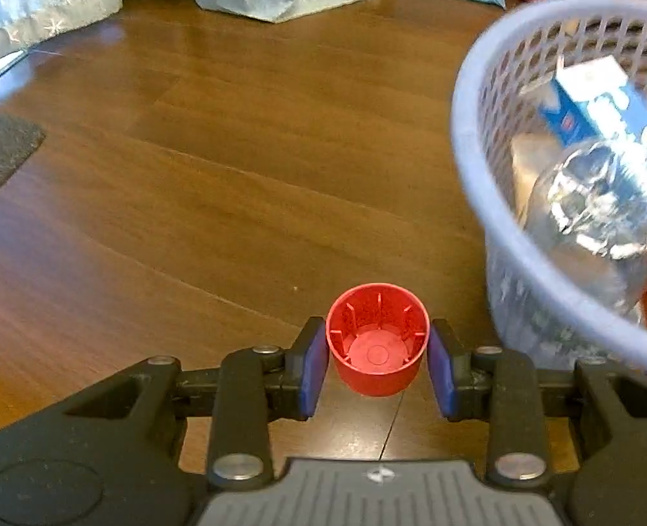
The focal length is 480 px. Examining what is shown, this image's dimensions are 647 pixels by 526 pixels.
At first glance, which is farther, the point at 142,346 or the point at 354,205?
the point at 354,205

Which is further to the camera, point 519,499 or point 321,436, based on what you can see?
point 321,436

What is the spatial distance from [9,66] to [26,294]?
1.760 feet

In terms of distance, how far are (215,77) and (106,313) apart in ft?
1.224

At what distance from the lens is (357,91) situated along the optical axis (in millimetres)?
594

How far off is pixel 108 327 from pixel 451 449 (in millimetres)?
296

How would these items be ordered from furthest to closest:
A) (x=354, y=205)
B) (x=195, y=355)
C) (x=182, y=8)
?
(x=182, y=8), (x=354, y=205), (x=195, y=355)

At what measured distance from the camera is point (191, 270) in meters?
0.427

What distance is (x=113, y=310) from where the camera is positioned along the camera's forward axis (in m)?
0.401

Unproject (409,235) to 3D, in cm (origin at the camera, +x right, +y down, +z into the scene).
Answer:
(8.1, -2.5, 44.8)

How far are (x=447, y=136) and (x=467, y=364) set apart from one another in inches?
18.60

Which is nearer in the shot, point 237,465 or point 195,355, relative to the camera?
point 237,465

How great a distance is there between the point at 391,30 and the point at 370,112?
0.241 m

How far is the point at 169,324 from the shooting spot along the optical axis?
1.288 feet

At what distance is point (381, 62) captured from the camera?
64.3cm

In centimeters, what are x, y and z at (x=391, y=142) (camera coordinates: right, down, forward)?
(7.6, -13.6, 53.0)

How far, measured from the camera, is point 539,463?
6.1 centimetres

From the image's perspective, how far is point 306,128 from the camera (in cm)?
54.6

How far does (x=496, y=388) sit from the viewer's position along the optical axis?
0.282 ft

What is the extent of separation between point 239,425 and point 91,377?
13.54 inches

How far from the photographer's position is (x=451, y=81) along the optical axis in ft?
2.009

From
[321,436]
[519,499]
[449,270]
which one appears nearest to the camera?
[519,499]

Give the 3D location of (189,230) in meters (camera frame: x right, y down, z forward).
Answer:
(-0.130, -0.029, 0.456)
